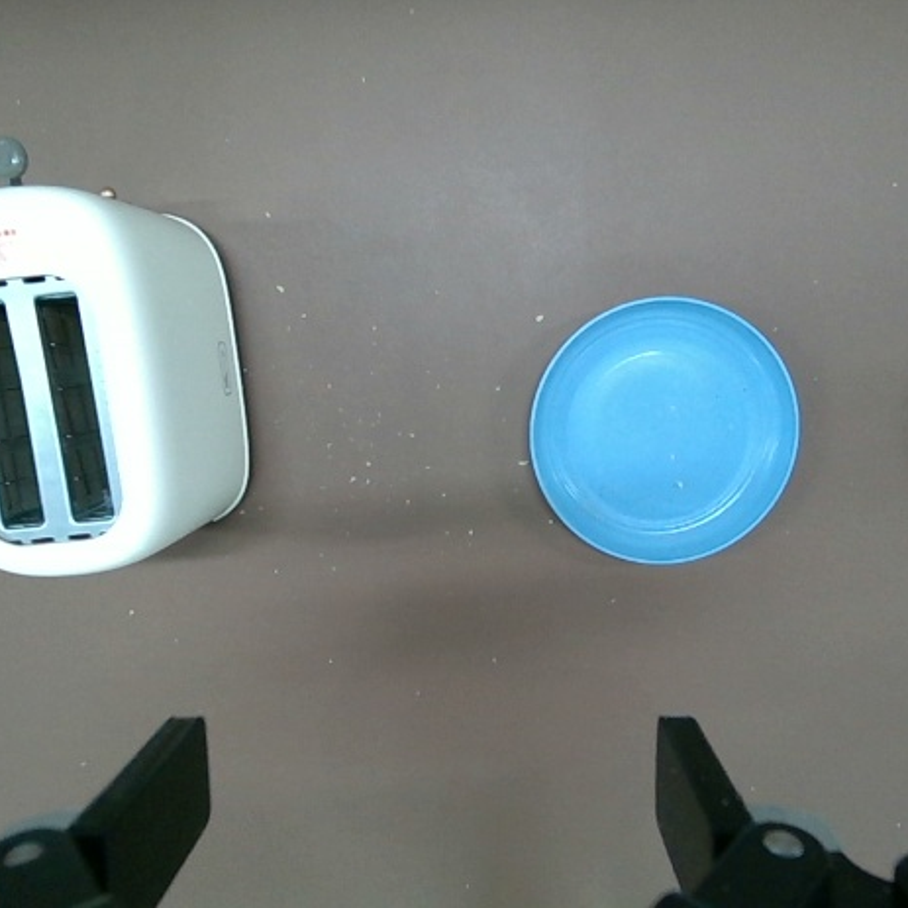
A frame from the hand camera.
[request] Forward distance along the tool axis, fingertips to the white toaster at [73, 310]?
[reply] Around 0.299 meters.
[request] Tell the distance of the fingers tips to the blue plate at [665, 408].
[reply] Around 0.445 meters.
[request] How far sideways must you move the gripper to be aligned with the white toaster?
[reply] Left by 0.236 meters.
